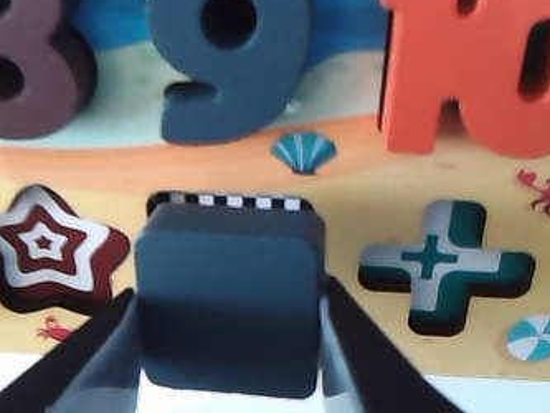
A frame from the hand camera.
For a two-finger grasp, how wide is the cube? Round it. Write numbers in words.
Three centimetres.
